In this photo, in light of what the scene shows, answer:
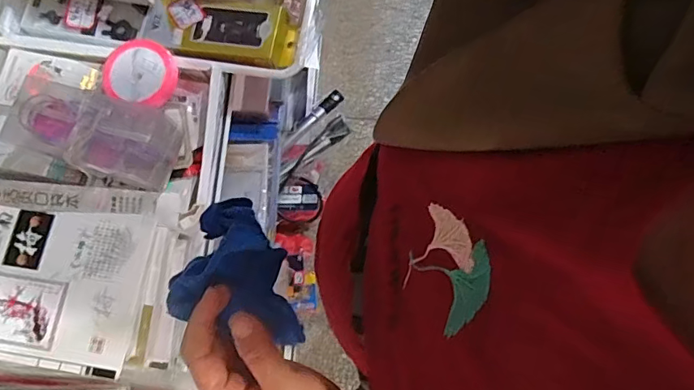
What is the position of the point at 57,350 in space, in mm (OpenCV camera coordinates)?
(-262, 141, 433)

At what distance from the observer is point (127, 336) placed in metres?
0.44

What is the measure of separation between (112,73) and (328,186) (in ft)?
3.10

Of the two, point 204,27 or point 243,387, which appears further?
point 204,27

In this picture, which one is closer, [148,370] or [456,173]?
[456,173]

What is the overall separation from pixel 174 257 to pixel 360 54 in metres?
1.21

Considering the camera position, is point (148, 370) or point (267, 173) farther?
point (267, 173)

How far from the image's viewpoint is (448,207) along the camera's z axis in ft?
0.88

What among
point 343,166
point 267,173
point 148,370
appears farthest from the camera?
point 343,166

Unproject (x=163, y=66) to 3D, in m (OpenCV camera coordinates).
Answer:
(-0.210, -0.147, 0.554)

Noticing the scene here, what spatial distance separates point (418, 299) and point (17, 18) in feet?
2.07

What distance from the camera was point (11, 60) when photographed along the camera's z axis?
56.4cm

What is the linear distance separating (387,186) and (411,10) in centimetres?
146.8

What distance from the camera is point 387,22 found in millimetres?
1622

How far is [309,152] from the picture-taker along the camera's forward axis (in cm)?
115.3

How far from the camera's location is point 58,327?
43.9cm

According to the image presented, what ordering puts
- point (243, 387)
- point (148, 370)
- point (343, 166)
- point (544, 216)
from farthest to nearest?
1. point (343, 166)
2. point (148, 370)
3. point (243, 387)
4. point (544, 216)

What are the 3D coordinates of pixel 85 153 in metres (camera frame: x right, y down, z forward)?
(-0.254, -0.040, 0.469)

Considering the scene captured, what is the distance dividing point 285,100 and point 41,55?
0.43m

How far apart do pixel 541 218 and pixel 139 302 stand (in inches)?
14.92

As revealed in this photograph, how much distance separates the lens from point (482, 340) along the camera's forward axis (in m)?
0.24

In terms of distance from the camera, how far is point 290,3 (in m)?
0.63

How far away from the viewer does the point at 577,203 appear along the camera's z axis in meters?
0.19
